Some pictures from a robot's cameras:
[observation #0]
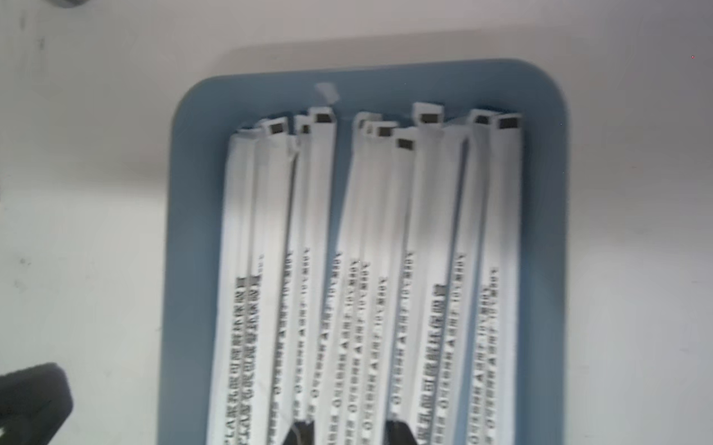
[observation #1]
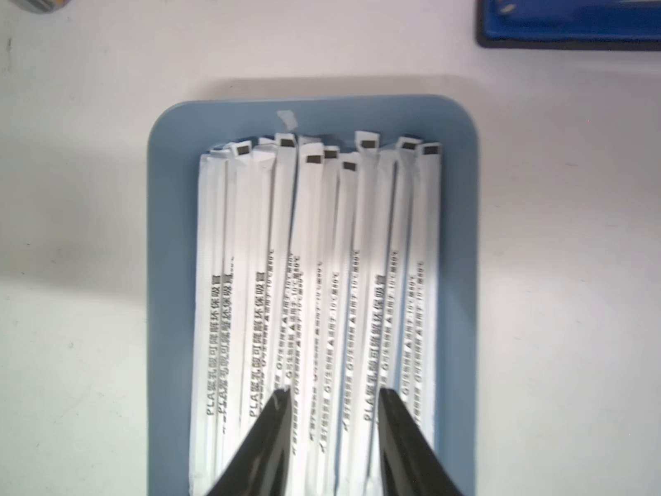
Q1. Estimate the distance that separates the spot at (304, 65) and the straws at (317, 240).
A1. Approx. 11.2 cm

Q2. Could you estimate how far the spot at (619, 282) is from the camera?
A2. Approx. 18.2 cm

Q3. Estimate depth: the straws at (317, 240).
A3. Approx. 18.3 cm

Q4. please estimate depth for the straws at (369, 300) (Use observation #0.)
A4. Approx. 20.0 cm

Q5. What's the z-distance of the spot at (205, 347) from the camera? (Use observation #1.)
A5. Approx. 18.8 cm

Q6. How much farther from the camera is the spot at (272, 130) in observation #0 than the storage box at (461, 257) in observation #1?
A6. 5.1 cm

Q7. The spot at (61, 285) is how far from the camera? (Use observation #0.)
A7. Approx. 23.4 cm

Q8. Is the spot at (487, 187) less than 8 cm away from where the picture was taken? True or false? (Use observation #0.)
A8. False

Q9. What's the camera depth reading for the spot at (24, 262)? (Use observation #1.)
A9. Approx. 19.9 cm

